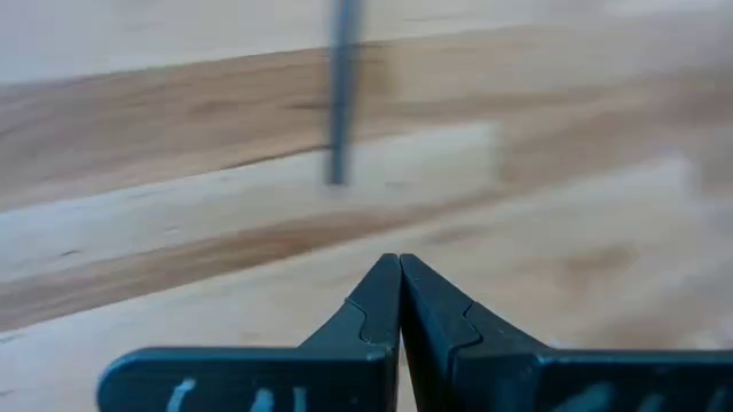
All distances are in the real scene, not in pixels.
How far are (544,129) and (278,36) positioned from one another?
0.134m

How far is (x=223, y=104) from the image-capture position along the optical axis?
146 millimetres

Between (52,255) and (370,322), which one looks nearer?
(370,322)

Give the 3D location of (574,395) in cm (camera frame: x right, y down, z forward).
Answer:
(2.0, 1.8, 3.7)

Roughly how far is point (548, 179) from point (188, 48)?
176 millimetres

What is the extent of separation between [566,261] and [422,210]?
92mm

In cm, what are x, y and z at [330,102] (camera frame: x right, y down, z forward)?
(-1.6, -4.6, 15.7)

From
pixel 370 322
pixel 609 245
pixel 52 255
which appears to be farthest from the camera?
pixel 609 245

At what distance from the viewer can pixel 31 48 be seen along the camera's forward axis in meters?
0.127

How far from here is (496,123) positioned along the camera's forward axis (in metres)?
0.179

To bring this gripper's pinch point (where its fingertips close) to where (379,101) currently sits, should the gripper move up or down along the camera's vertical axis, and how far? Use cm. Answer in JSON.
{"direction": "up", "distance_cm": 6.7}

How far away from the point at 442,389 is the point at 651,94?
220 mm

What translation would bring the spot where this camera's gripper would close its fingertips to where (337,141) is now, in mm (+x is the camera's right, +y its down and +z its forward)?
(-24, -49, 50)

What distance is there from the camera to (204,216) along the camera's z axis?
5.89 inches

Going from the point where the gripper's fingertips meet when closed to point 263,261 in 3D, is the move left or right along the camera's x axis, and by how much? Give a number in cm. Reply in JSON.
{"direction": "left", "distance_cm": 5.5}

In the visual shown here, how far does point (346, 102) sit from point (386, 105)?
0.059 ft

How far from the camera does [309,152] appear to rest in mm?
157

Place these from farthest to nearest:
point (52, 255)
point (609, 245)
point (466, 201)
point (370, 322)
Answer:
point (609, 245) → point (466, 201) → point (52, 255) → point (370, 322)

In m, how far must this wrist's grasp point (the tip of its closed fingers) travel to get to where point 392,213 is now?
0.064

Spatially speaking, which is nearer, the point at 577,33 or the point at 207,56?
the point at 207,56

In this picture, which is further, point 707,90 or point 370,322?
point 707,90

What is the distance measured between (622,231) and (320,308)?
17.6 cm

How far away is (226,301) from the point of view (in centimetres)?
15.7

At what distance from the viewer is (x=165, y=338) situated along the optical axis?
15.2 cm

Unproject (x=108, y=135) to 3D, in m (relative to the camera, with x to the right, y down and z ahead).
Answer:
(-0.097, -0.028, 0.137)

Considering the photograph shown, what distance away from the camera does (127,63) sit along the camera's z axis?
13.5 centimetres

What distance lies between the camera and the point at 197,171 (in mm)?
147
